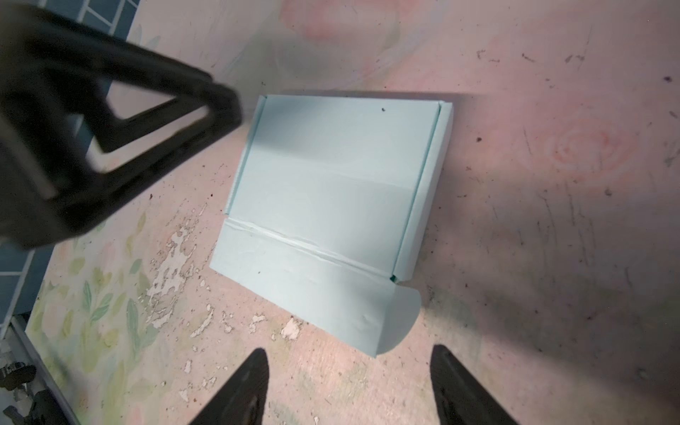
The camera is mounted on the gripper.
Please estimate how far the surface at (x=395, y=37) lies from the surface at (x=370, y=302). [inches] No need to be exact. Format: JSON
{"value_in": 8}

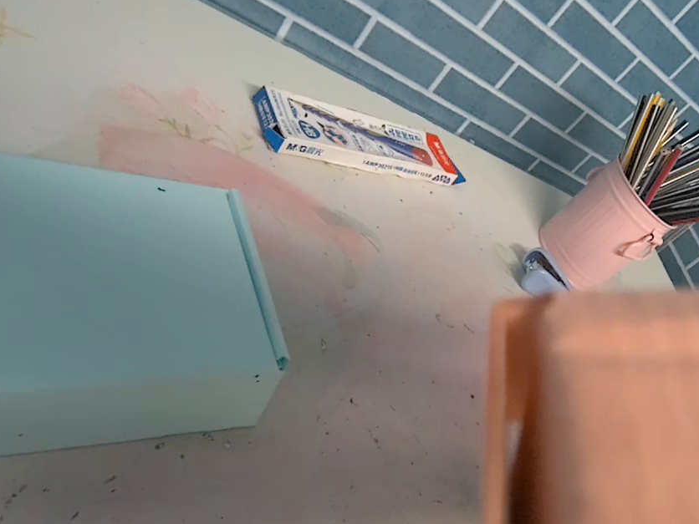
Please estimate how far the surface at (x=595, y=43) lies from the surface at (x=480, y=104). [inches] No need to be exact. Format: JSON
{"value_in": 6}

